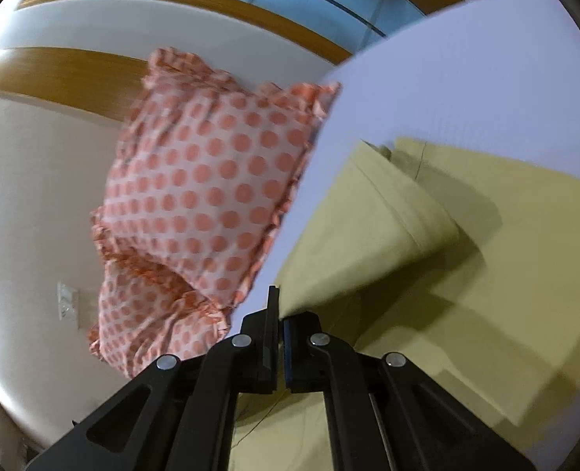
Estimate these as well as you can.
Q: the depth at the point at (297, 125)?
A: I'd estimate 34.9 cm.
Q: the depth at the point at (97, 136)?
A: I'd estimate 42.3 cm.
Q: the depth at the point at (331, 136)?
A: I'd estimate 30.1 cm.
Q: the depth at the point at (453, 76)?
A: I'd estimate 12.4 cm.
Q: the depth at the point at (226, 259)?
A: I'd estimate 37.6 cm.
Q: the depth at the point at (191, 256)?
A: I'd estimate 37.8 cm.
